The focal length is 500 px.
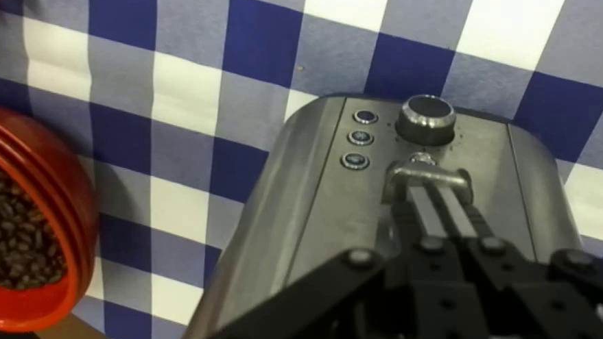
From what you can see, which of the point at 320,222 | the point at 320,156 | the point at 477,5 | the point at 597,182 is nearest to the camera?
the point at 320,222

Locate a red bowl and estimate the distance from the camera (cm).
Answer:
(57, 166), 29.5 cm

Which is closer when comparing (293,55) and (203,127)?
(293,55)

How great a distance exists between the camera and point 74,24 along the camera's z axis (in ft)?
0.984

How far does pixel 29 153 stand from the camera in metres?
0.282

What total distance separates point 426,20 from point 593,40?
81 mm

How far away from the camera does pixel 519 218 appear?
18.5 centimetres

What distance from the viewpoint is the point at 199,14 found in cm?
27.8

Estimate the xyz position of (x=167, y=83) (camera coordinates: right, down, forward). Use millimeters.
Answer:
(-79, -51, 303)

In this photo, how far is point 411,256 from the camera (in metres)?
0.123

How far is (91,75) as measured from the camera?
0.313 metres

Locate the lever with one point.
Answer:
(428, 177)

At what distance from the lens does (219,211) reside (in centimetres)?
34.0

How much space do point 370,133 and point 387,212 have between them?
0.053 m

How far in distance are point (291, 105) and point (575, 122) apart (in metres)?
0.154

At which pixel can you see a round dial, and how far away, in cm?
[426, 121], 21.5 cm

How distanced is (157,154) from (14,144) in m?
0.079

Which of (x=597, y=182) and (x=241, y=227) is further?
(x=597, y=182)

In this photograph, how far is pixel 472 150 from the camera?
0.219 metres

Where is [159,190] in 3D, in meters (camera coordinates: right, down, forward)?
(-0.094, 0.014, 0.344)
